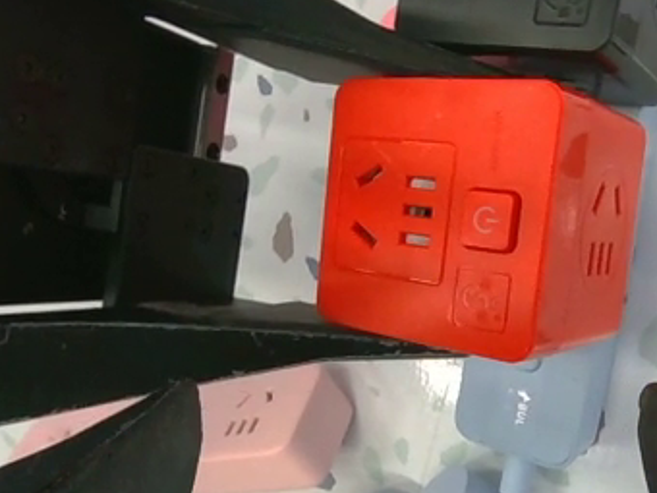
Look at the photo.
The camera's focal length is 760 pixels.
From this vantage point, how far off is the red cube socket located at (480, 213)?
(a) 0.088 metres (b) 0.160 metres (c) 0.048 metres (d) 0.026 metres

(b) 0.160 metres

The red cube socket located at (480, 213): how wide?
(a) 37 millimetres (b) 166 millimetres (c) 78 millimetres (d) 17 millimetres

(c) 78 millimetres

